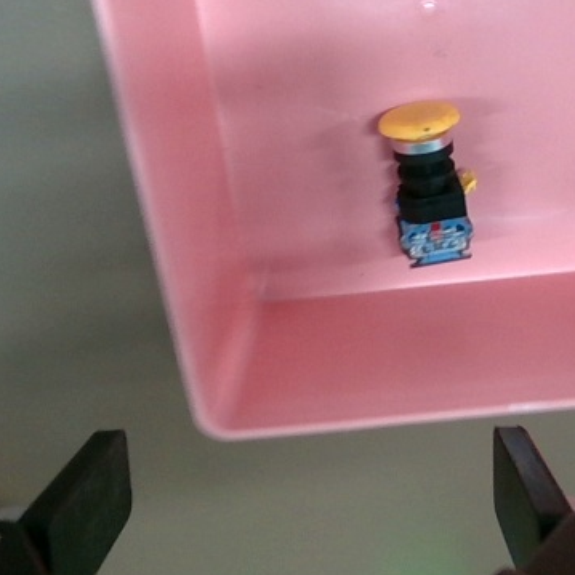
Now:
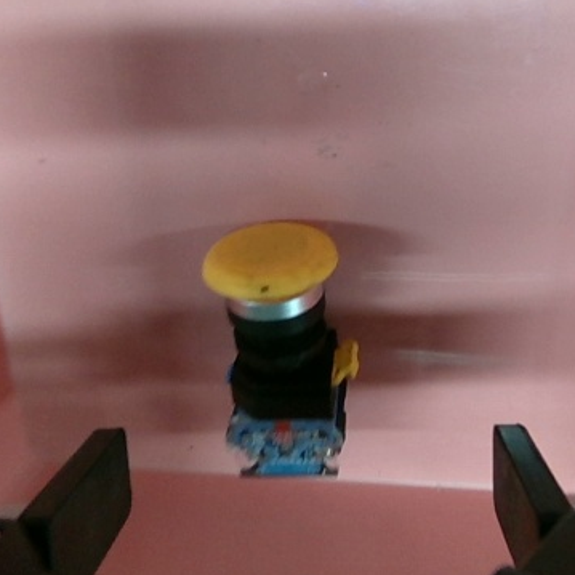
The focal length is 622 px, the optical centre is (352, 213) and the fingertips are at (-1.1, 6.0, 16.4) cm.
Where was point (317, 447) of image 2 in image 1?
[458, 239]
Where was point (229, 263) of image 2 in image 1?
[397, 121]
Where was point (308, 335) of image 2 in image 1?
[446, 164]
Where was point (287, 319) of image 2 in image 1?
[434, 152]
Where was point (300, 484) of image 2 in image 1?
[443, 279]
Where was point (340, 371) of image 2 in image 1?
[466, 185]
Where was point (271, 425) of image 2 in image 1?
[429, 227]
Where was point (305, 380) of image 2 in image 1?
[448, 192]
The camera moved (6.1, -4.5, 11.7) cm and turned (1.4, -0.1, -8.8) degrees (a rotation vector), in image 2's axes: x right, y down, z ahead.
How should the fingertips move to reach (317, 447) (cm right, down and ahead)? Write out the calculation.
Match in image 1: (458, 239)
Lens distortion: small
With the camera's turn undone = (458, 239) rotated by (-1.4, 0.1, 8.8) degrees = (453, 270)
Shift in y = 270 - 447 = -177 px
Pixels from centre = 270 - 213 = 57 px
Depth = (focal length * move down - pixels from centre * move ahead) / shift = (622 * (-4.5) - 57 * 11.7) / (-177) = (-2799 - 666.9) / (-177) = -3465.9 / (-177) = 19.6 cm
Right of the camera = (x - centre x) * depth / focal length = (317 - 352) * 19.6 / 622 = -1.1 cm
Down from the camera = (y - centre y) * depth / focal length = (447 - 213) * 19.6 / 622 = 7.4 cm
Offset = (right, down, depth) - fingertips = (-1.1, 7.4, 19.6) - (-1.1, 6.0, 16.4) = (0.0, 1.4, 3.2) cm
Would closing now pinch that exact spot? no
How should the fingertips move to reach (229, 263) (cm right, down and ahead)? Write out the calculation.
Match in image 1: (397, 121)
Lens distortion: small
With the camera's turn undone = (397, 121) rotated by (-1.4, 0.1, 8.8) degrees = (410, 144)
Shift in x = 410 - 229 = 181 px
Pixels from centre = 410 - 352 = 58 px
Depth = (focal length * move right - pixels from centre * move ahead) / shift = (622 * 6.1 - 58 * 11.7) / 181 = (3794.2 - 678.6) / 181 = 3115.6 / 181 = 17.2 cm
Right of the camera = (x - centre x) * depth / focal length = (229 - 352) * 17.2 / 622 = -3.4 cm
Down from the camera = (y - centre y) * depth / focal length = (263 - 213) * 17.2 / 622 = 1.4 cm
Offset = (right, down, depth) - fingertips = (-3.4, 1.4, 17.2) - (-1.1, 6.0, 16.4) = (-2.3, -4.6, 0.8) cm
Would closing now pinch that exact spot? no
